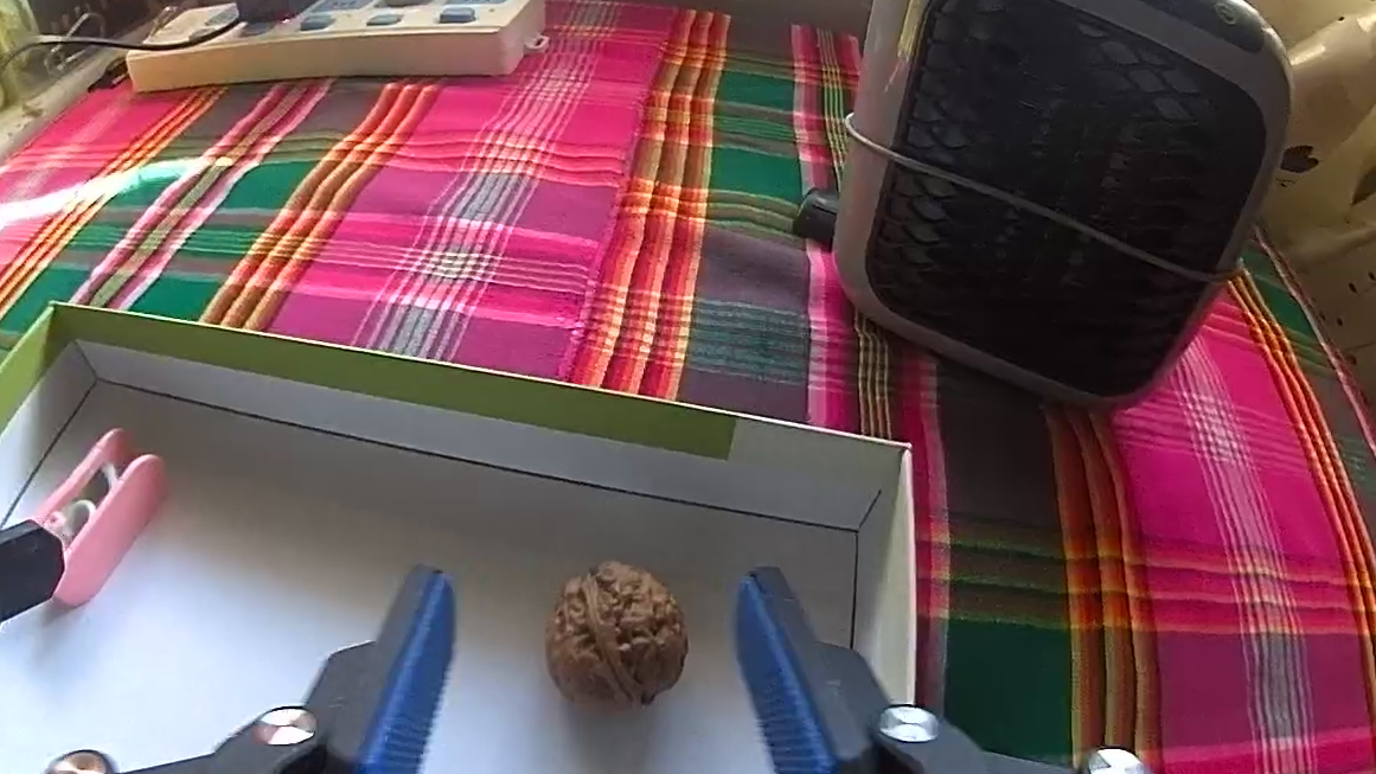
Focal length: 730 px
How far does the camera sit from the grey fan heater @ x=1063, y=151 in m? 0.139 m.
how wide is the walnut @ x=619, y=633, more than 0.05 m? Reply YES or NO. NO.
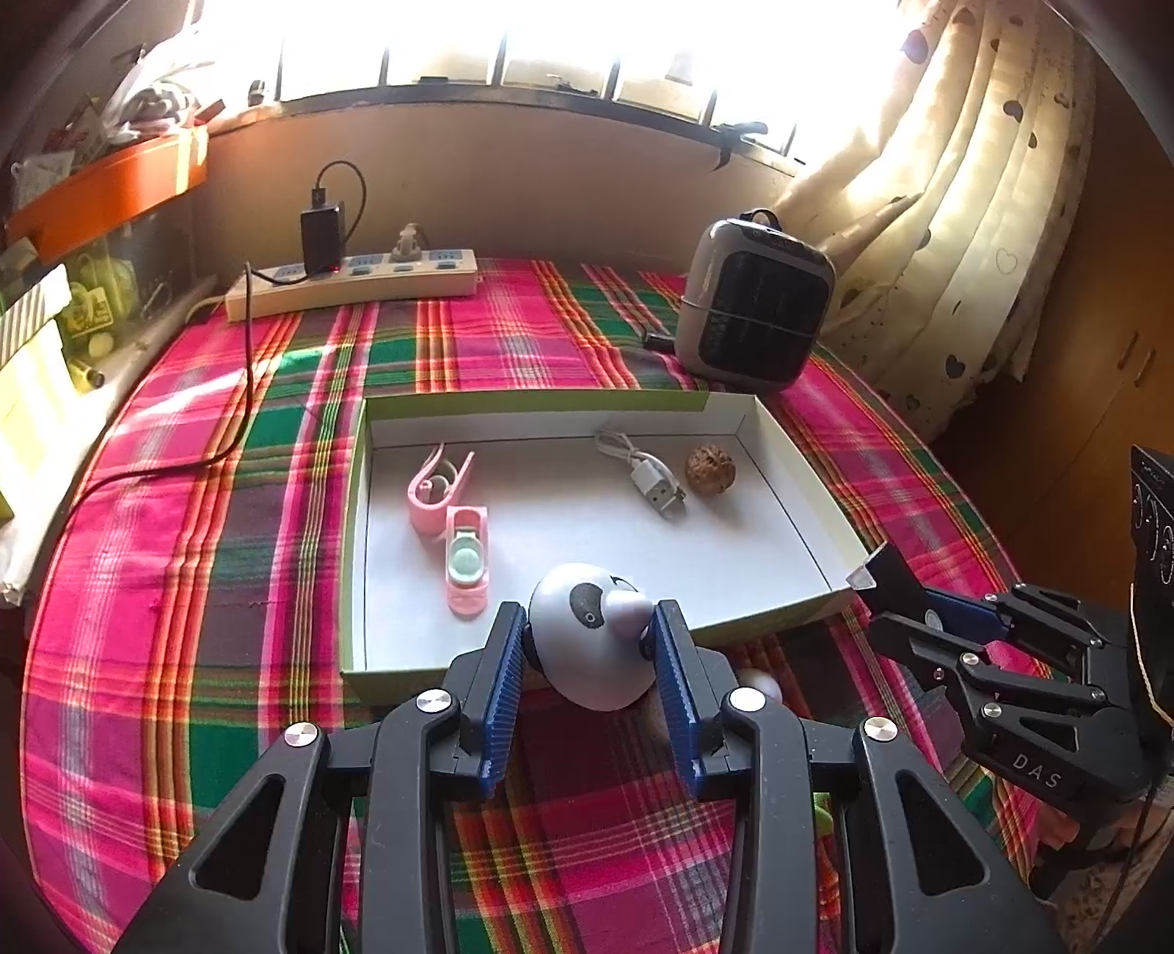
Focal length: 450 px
How far does the camera sit from the open green-and-white box @ x=352, y=557 in m? 0.159 m.
how wide is the white panda-face toy @ x=587, y=630, more than 0.06 m? Reply YES or NO. NO.
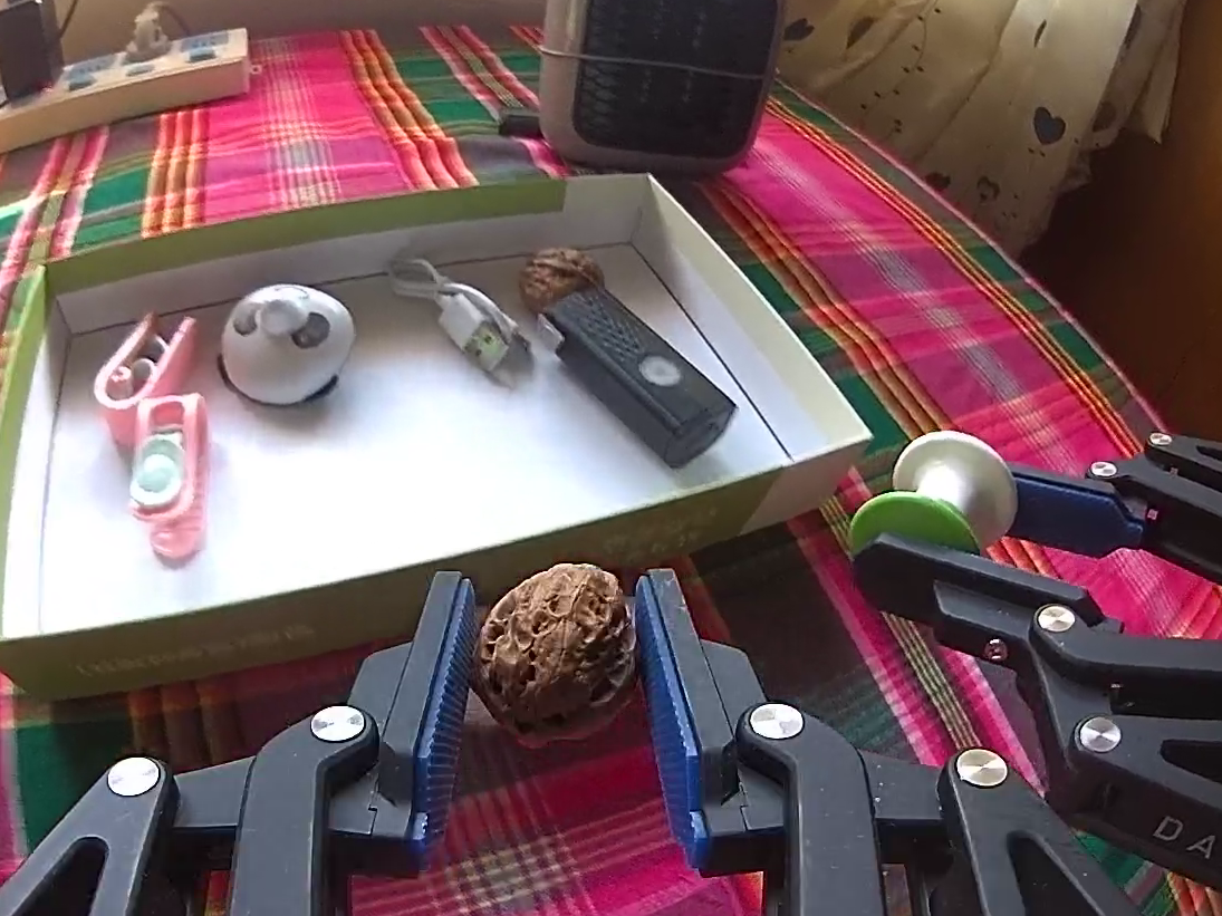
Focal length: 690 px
How far does the camera sit from the green-and-white box @ x=282, y=635 in m? 0.142 m.
